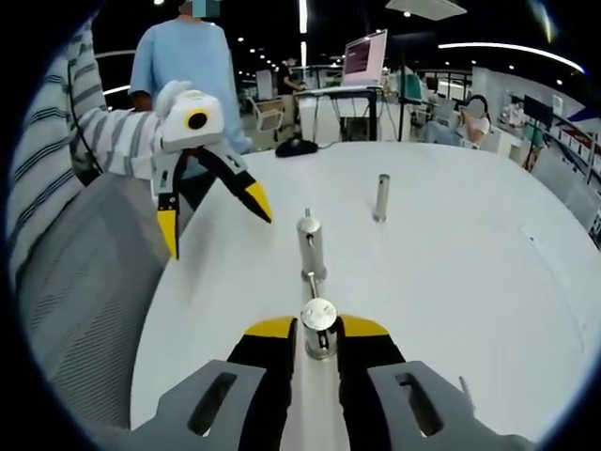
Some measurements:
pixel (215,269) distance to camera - 20.9 centimeters
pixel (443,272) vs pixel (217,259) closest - Pixel (443,272)
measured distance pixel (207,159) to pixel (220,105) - 6.9 centimeters
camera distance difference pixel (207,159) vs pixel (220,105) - 3.8 centimeters
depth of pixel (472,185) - 32.1 centimeters
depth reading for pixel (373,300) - 16.7 centimeters
